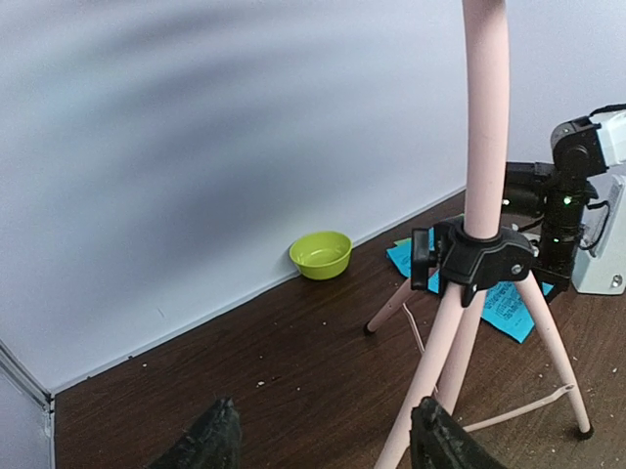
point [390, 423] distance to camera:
34.6 cm
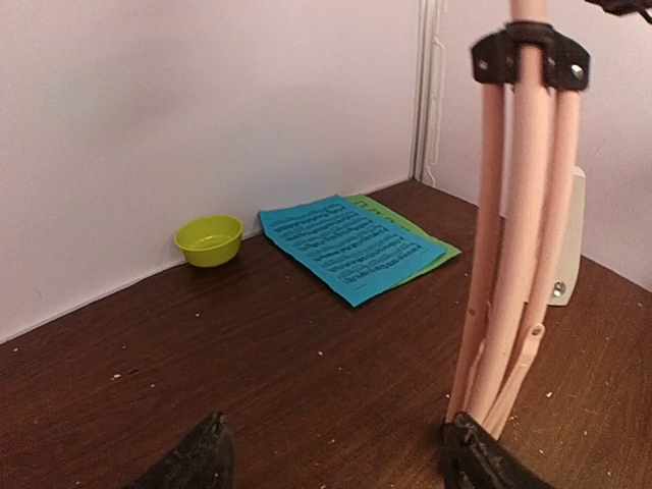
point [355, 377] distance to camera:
35.7 cm
